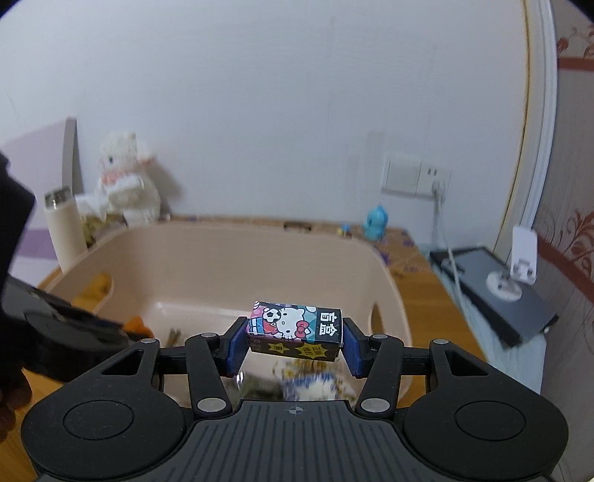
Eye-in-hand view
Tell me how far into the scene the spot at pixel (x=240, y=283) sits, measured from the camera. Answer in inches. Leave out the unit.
12.7
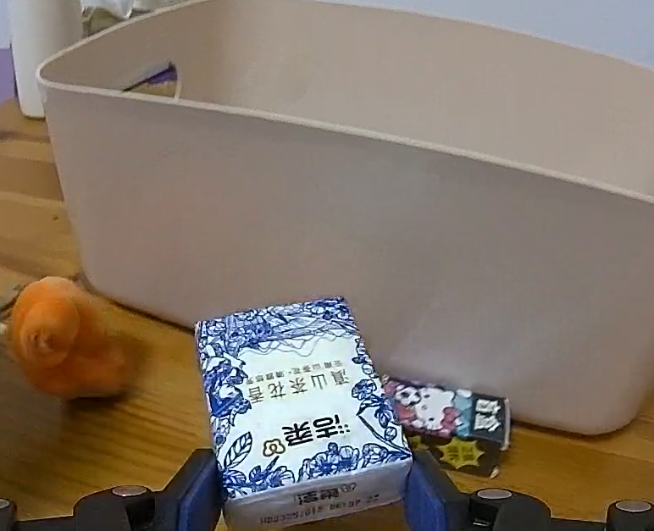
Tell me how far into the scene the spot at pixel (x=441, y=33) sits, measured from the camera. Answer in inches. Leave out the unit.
14.1
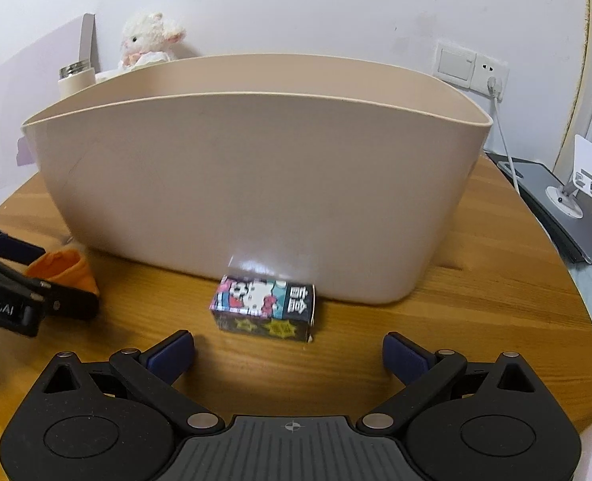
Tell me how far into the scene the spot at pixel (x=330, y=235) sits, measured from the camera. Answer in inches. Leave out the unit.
5.1
